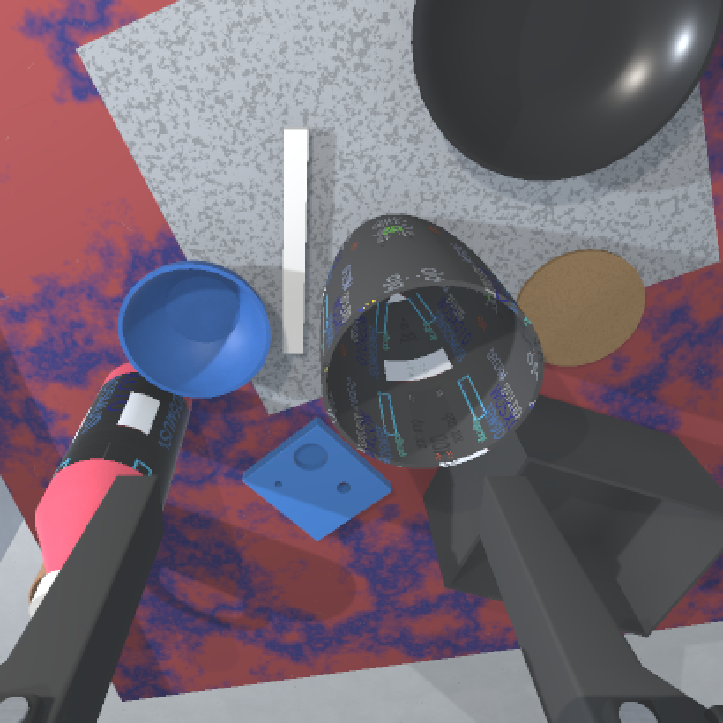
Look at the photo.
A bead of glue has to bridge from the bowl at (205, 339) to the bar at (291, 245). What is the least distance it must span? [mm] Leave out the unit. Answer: 16
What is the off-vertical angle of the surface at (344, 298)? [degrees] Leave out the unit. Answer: 1
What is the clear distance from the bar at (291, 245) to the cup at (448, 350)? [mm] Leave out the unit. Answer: 21
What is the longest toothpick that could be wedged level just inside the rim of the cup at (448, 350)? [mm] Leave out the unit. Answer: 95
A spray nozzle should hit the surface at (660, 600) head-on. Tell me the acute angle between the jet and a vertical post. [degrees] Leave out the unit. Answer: 89
